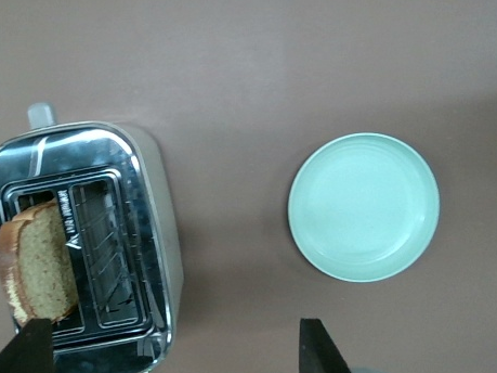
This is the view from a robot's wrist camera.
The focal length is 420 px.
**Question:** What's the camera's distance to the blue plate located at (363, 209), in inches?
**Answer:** approx. 22.2 in

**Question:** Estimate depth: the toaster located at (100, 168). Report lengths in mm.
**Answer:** approx. 385 mm

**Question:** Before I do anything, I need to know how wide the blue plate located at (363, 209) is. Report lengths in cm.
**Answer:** approx. 19.9 cm

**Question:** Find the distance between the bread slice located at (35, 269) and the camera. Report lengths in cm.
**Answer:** approx. 36.6 cm

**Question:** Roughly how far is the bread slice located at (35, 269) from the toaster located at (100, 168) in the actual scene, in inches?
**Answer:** approx. 4.1 in

